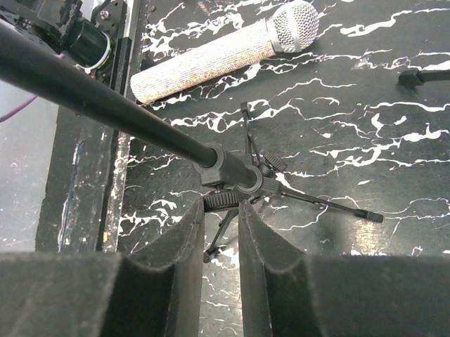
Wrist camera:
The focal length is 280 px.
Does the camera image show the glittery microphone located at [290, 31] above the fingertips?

Yes.

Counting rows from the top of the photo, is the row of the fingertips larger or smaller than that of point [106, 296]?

The row number is smaller for the fingertips.

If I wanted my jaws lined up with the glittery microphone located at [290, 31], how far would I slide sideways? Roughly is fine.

Roughly 7 cm to the right.

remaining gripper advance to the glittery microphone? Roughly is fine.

The glittery microphone is 21 cm ahead.

